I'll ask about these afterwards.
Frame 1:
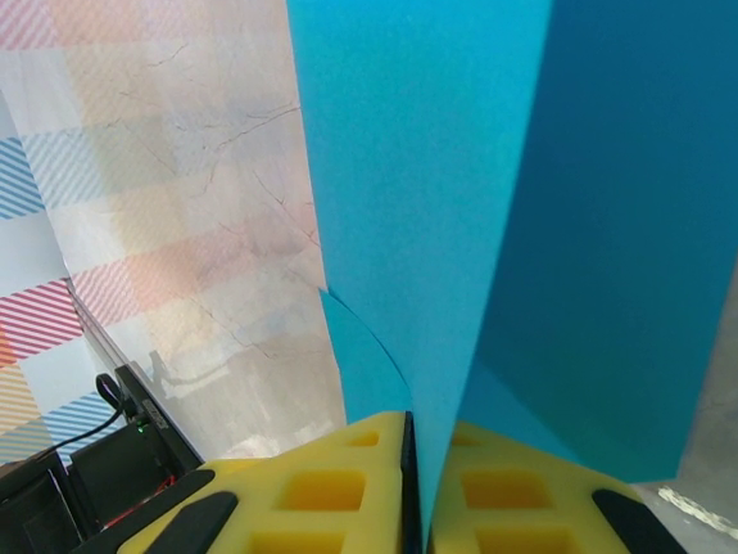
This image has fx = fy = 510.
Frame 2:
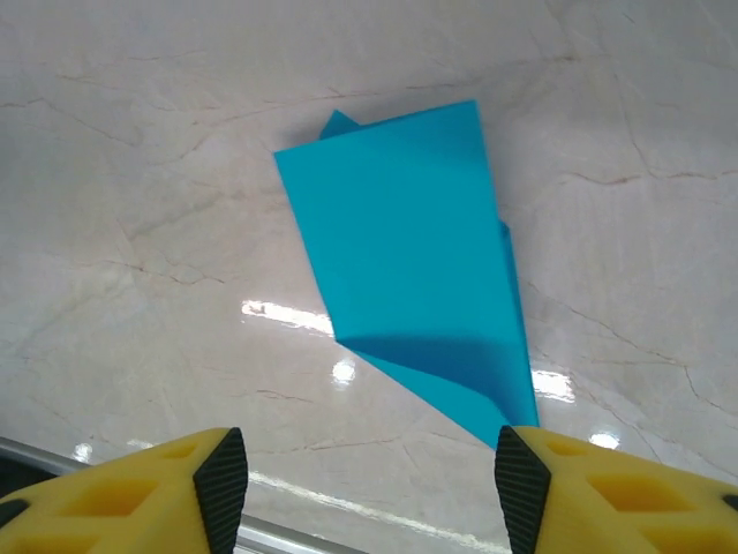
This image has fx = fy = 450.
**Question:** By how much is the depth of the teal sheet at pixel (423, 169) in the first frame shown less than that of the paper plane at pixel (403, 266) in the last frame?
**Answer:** 12.6 centimeters.

